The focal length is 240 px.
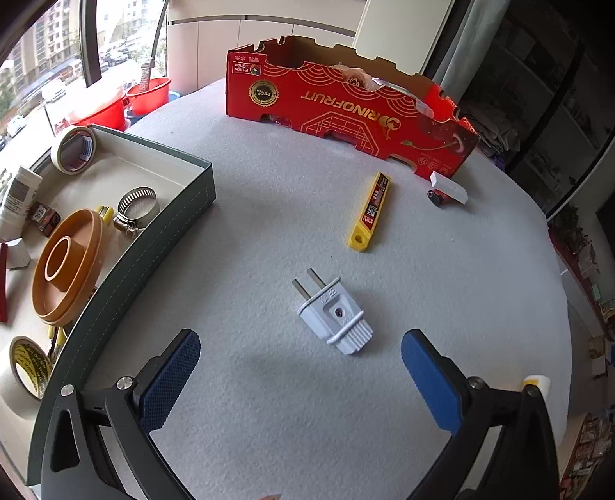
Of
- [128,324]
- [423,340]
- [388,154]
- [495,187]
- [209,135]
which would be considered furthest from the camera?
[495,187]

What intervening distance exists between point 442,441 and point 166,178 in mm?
300

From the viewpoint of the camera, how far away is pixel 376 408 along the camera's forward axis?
0.388 feet

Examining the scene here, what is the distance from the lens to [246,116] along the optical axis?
0.813ft

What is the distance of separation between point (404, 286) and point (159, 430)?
0.191 m

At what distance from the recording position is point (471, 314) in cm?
17.1

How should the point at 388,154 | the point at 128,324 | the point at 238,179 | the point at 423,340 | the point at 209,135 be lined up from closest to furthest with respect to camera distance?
the point at 423,340, the point at 128,324, the point at 238,179, the point at 209,135, the point at 388,154

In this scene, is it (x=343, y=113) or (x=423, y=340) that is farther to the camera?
(x=343, y=113)

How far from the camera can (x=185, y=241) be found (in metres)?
0.152

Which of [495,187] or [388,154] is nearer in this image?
[388,154]

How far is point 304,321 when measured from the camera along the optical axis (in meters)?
0.141

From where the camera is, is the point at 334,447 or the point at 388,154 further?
the point at 388,154

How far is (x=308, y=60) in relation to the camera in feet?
1.128

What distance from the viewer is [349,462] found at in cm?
9.7

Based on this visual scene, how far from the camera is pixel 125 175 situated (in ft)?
0.546

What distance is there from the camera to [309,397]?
0.116 metres

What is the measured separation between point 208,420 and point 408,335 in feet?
0.371

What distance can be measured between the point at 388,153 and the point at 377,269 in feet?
0.501

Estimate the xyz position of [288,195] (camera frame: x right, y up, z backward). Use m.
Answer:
(-0.016, 0.045, -0.194)

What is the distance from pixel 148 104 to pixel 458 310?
5.008 ft

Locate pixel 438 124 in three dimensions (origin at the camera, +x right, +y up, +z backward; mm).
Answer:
(137, 133, -199)

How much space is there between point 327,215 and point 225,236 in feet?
0.267

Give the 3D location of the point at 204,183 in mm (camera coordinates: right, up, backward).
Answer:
(-69, 46, -146)
